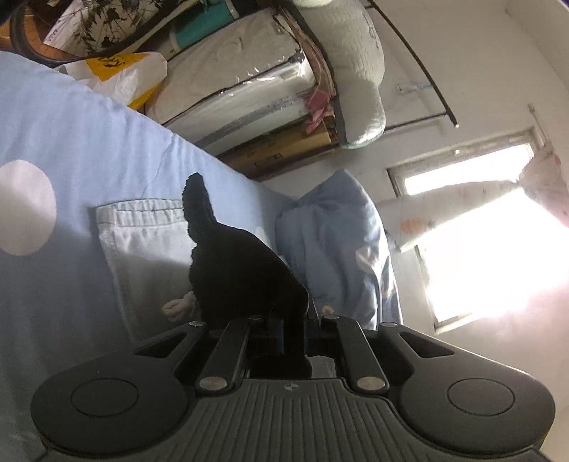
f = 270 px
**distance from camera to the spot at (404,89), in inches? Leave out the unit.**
47.4

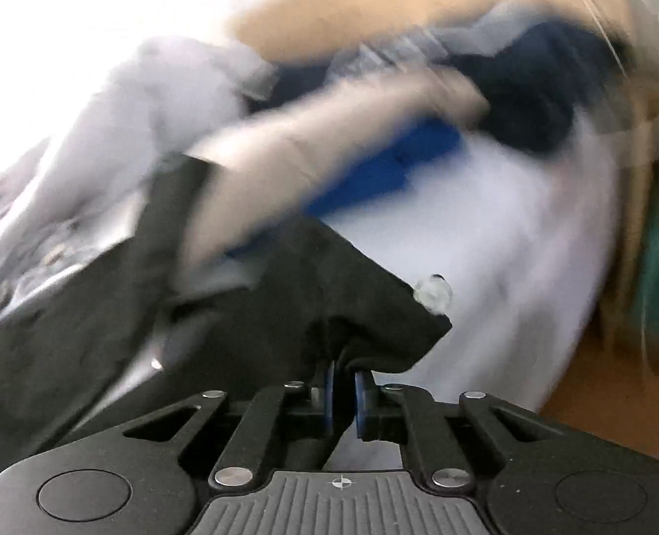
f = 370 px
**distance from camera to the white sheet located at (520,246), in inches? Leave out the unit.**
10.4

